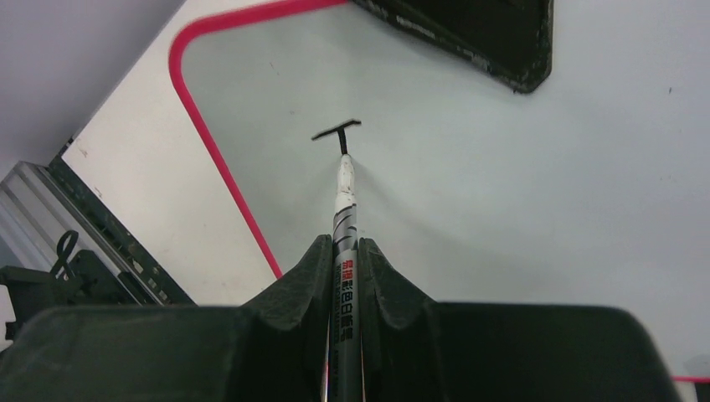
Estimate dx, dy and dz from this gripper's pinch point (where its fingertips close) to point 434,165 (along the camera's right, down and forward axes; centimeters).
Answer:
(4.4, -3.6, 3.3)

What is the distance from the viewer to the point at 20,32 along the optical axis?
1.412ft

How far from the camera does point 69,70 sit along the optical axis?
0.490 metres

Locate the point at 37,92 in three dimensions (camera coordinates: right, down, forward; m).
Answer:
(-0.419, -0.144, 0.477)

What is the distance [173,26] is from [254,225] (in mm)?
429

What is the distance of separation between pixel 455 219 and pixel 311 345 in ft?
0.521

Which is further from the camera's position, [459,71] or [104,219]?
[104,219]

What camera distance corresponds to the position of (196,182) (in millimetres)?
437

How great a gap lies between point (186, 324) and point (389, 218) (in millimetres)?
177

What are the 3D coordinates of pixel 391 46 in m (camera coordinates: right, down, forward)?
(0.015, -0.061, 0.143)

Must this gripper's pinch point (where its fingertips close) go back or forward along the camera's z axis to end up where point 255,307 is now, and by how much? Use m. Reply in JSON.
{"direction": "back", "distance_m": 0.071}

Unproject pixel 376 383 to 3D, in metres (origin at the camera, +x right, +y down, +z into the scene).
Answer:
(0.004, 0.030, 0.060)

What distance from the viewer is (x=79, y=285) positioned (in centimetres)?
42.3

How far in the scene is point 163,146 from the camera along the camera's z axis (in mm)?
461

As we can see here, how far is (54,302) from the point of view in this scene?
32.9cm

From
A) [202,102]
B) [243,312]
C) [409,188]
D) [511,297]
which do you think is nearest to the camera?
[243,312]

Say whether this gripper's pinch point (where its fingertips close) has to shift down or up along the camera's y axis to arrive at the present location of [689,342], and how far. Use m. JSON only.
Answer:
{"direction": "down", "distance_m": 0.083}

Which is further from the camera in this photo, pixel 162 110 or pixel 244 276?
pixel 162 110

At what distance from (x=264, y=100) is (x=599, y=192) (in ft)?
0.579

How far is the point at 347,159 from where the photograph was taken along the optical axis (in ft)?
0.589

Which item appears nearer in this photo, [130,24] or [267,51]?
[267,51]

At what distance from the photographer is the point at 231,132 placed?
0.587ft

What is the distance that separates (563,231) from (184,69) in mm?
216

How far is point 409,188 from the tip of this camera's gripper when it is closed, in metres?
0.060

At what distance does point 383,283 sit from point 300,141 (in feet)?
0.337

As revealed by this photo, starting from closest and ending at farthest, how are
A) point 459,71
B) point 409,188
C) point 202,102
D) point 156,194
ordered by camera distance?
point 459,71 < point 202,102 < point 409,188 < point 156,194

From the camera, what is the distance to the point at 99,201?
476 millimetres
